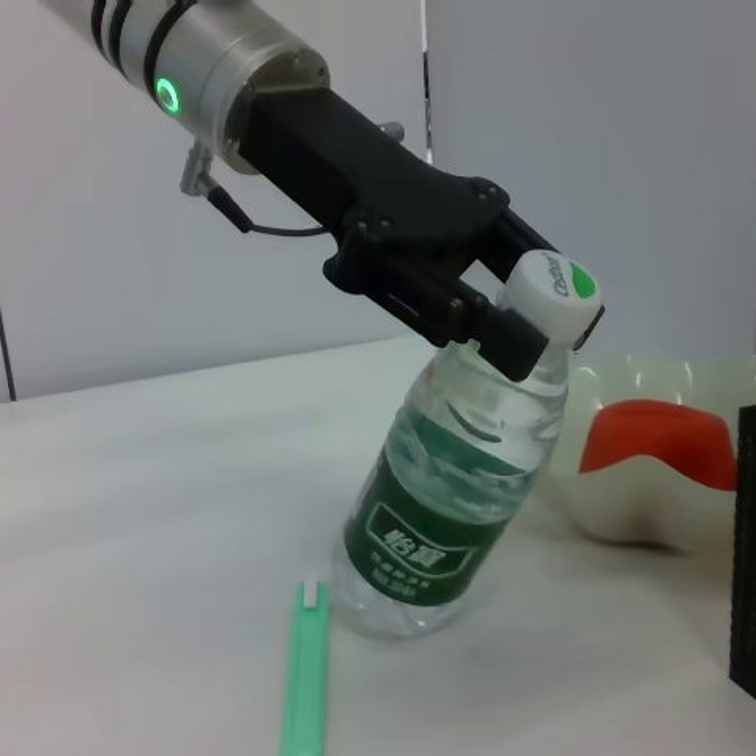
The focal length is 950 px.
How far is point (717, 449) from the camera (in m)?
0.469
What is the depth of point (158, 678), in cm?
39.2
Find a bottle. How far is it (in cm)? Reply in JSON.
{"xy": [474, 433], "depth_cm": 34.8}
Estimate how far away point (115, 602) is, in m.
0.454
